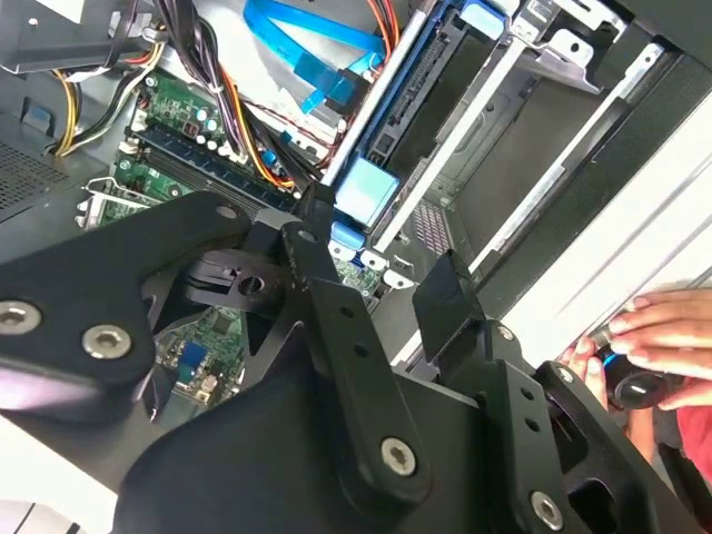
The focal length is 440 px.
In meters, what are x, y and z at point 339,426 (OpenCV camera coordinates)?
(-0.002, 0.024, 0.065)

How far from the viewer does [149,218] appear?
0.292ft

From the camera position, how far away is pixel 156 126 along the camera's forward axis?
32.9 centimetres

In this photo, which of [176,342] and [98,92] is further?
[176,342]

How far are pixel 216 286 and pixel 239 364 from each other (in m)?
0.356

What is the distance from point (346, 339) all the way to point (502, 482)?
3.4cm

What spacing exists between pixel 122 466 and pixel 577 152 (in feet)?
0.601

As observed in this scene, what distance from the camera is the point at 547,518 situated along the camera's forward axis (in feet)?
0.209

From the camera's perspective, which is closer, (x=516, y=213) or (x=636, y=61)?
(x=636, y=61)

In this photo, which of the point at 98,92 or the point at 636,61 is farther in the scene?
the point at 98,92

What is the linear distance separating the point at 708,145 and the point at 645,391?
0.206m

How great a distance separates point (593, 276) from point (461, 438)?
1.203 ft

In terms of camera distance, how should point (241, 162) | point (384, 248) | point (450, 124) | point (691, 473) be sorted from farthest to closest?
point (691, 473) → point (241, 162) → point (384, 248) → point (450, 124)

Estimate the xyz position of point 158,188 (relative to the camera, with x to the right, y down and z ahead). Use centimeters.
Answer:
(-16.0, -6.3, 36.0)

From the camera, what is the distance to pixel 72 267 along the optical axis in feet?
0.228

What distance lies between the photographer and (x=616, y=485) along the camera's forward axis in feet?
0.289

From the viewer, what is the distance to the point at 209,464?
0.186 feet

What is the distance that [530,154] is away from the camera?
10.13 inches

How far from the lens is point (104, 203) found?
362 mm

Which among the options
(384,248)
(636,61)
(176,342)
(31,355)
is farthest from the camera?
(176,342)

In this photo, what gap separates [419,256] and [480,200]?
0.084 metres

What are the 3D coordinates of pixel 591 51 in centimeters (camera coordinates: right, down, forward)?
(9.0, -8.1, 16.6)

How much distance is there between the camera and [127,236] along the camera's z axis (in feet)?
0.267
